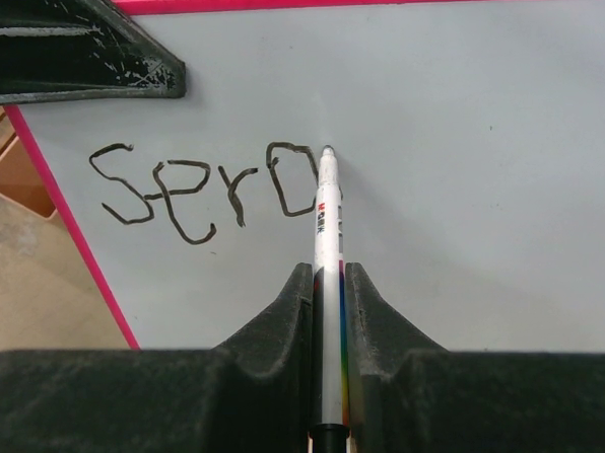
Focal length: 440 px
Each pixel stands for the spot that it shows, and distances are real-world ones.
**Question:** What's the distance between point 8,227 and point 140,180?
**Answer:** roughly 28.4 centimetres

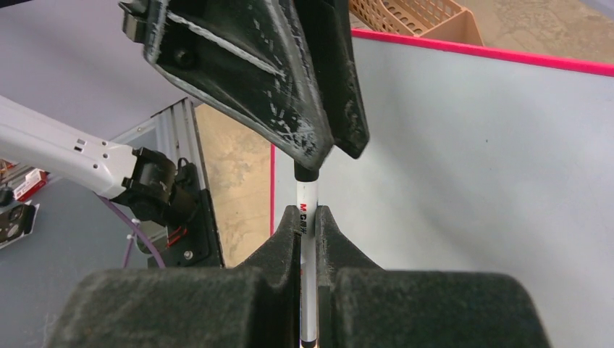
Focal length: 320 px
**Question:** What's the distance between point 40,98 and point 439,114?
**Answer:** roughly 73.4 centimetres

